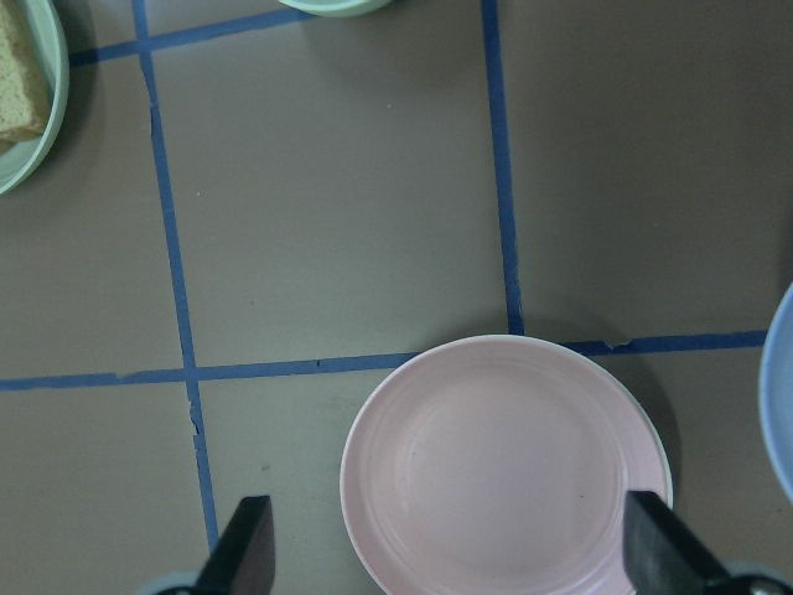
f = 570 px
Q: How far ahead along the tool axis is the pink plate at <493, 455> from the TCP in millimetres?
A: 224
Q: How far the fingers are from the blue plate at <770, 415> in millimetres?
A: 259
Q: Should you shift left or right to be lined up with the pink plate at <493, 455>?
A: right
